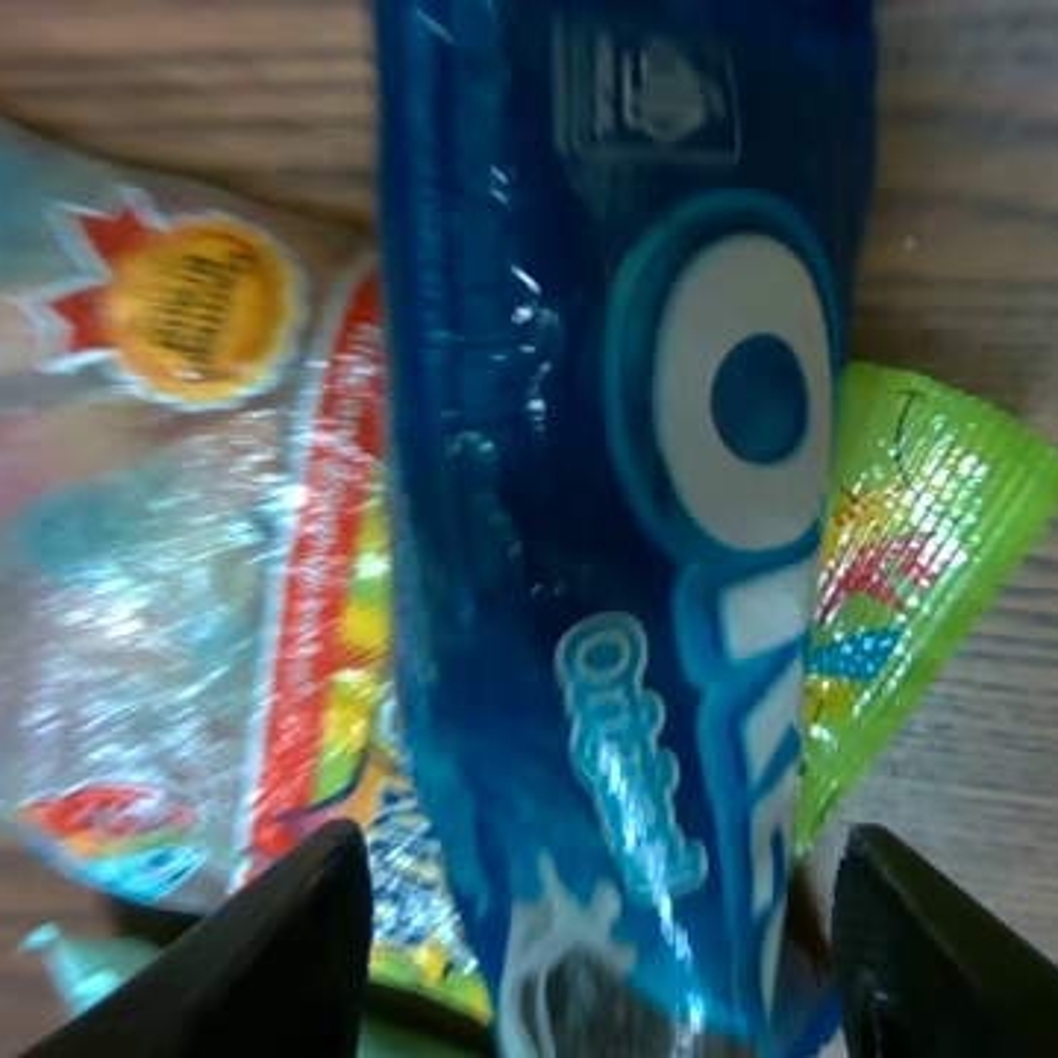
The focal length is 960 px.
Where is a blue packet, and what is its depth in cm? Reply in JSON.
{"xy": [627, 136], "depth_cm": 7.8}
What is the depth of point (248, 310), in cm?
11.4
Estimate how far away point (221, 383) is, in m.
0.115
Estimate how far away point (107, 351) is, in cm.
11.6
